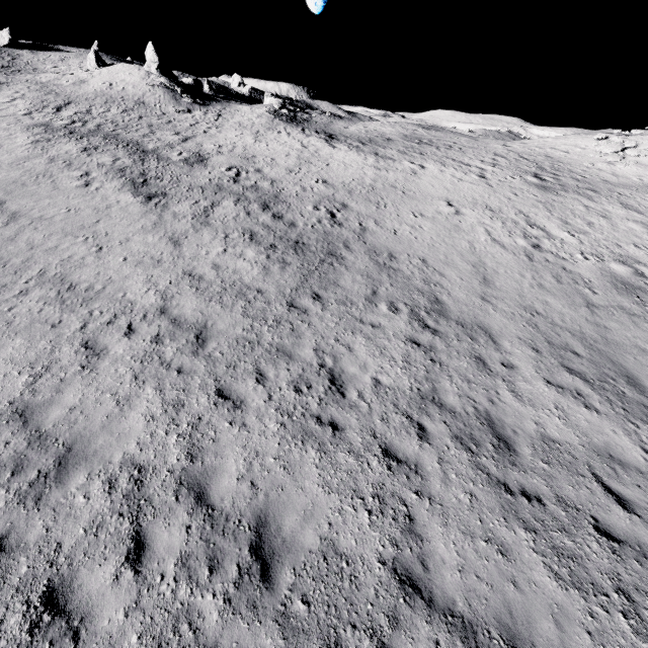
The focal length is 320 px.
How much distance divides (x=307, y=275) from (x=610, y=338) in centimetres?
1121

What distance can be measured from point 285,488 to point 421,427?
3.45 m

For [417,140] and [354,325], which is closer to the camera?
[354,325]

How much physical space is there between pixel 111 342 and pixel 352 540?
7700 mm

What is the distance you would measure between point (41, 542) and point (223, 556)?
284 centimetres

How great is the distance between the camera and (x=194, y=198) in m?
16.9

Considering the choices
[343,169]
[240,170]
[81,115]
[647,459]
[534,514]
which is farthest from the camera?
[81,115]

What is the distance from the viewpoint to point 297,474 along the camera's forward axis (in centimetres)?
639

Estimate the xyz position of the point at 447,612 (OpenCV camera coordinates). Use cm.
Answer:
(186, 436, 490)

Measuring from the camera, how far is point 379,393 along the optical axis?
8352 mm

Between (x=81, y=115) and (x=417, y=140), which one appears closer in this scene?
(x=81, y=115)

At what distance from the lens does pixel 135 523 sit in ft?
17.8

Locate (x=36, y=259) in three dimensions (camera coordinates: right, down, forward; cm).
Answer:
(-1020, -229, 1152)

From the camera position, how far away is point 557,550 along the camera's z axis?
18.9 ft

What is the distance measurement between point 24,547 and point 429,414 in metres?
7.91

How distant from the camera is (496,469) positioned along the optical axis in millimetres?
6965

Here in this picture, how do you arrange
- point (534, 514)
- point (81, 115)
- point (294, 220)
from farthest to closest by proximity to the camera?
point (81, 115)
point (294, 220)
point (534, 514)

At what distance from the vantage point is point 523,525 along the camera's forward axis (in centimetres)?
606

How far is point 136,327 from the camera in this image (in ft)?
30.6

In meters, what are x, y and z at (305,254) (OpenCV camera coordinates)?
(-0.79, -2.94, 13.72)

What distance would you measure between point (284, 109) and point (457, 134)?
22615 mm

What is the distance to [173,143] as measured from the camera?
2461 cm

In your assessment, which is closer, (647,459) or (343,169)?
(647,459)
